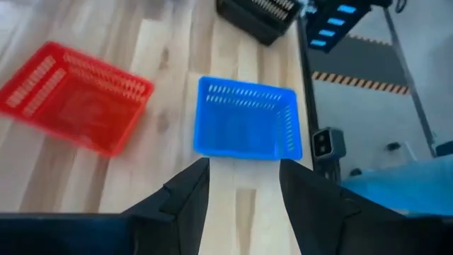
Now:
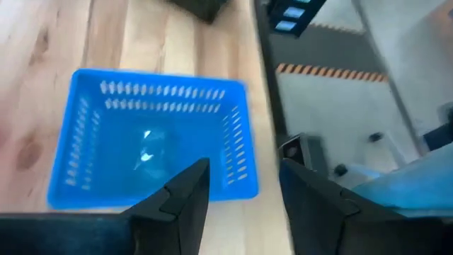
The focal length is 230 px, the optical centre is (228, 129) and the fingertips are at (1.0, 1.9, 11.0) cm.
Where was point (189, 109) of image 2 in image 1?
[255, 105]
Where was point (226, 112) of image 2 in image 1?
[279, 109]
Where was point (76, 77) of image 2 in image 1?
[201, 81]
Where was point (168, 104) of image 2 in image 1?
[243, 101]
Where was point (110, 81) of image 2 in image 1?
[216, 84]
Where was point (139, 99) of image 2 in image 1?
[226, 96]
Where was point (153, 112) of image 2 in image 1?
[232, 105]
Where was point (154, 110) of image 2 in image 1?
[234, 103]
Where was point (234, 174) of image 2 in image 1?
[284, 147]
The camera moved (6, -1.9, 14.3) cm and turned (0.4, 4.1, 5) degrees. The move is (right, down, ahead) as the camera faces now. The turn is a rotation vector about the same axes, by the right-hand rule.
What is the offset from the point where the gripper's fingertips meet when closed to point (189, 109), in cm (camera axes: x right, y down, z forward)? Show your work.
Same point in image 1: (255, 105)
Lens distortion: small
Corrected for the turn = (255, 105) rotated by (-0.4, -4.1, -5) degrees = (236, 105)
Disparity in x = 236 - 189 = 47 px
Pixels from centre = 236 - 228 = 8 px
Depth = (focal length * move right - pixels from centre * move ahead) / disparity = (230 * 6 - 8 * 14.3) / 47 = (1380 - 114.4) / 47 = 1265.6 / 47 = 26.9 cm
Right of the camera = (x - centre x) * depth / focal length = (189 - 228) * 26.9 / 230 = -4.6 cm
Down from the camera = (y - centre y) * depth / focal length = (109 - 129) * 26.9 / 230 = -2.3 cm
From the fingertips = (right, down, depth) - fingertips = (-4.6, -2.3, 26.9) - (1.0, 1.9, 11.0) = (-5.6, -4.2, 15.9) cm
Is that point where the fingertips would close? no
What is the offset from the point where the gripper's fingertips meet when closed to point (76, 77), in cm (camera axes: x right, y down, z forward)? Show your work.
Same point in image 1: (201, 81)
Lens distortion: small
Corrected for the turn = (201, 81) rotated by (-0.4, -4.1, -5) degrees = (180, 85)
Disparity in x = 180 - 76 = 104 px
Pixels from centre = 180 - 228 = -48 px
Depth = (focal length * move right - pixels from centre * move ahead) / disparity = (230 * 6 - (-48) * 14.3) / 104 = (1380 - (-686.4)) / 104 = 2066.4 / 104 = 19.9 cm
Right of the camera ~ -13.3 cm
Down from the camera ~ -4.6 cm
From the fingertips = (right, down, depth) - fingertips = (-13.3, -4.6, 19.9) - (1.0, 1.9, 11.0) = (-14.3, -6.5, 8.9) cm
Is that point where the fingertips would close? no
